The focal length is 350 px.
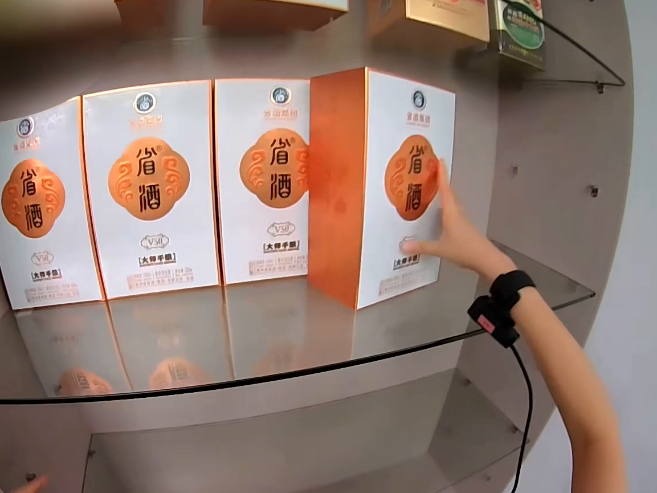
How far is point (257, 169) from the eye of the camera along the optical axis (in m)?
0.45

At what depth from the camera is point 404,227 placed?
436 mm

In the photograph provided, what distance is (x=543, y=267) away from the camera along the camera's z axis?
0.64 meters

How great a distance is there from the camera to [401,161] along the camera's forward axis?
40.4cm

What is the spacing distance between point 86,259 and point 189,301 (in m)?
0.17

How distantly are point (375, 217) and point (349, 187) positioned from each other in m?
0.04

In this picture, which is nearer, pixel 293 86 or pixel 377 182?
pixel 377 182

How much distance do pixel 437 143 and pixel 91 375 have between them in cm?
63.1

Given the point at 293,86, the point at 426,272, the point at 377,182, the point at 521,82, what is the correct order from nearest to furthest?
the point at 377,182 < the point at 293,86 < the point at 426,272 < the point at 521,82

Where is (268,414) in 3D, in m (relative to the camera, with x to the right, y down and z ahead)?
(-0.135, 0.386, 0.737)

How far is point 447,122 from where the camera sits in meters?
0.44

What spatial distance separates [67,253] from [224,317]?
0.836ft

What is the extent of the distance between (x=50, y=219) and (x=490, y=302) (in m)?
0.57

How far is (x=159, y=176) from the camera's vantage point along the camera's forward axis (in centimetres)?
40.9

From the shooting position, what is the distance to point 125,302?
43.7 centimetres

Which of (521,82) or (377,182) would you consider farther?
(521,82)

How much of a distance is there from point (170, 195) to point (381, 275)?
0.29 m

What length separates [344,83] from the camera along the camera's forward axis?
37.2 centimetres

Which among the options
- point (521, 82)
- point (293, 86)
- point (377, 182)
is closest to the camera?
point (377, 182)

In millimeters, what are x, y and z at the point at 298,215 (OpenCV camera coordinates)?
(-42, -44, 492)

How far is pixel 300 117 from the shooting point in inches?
17.88

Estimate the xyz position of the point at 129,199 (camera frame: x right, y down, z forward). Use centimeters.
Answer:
(-25.6, -6.7, 40.1)
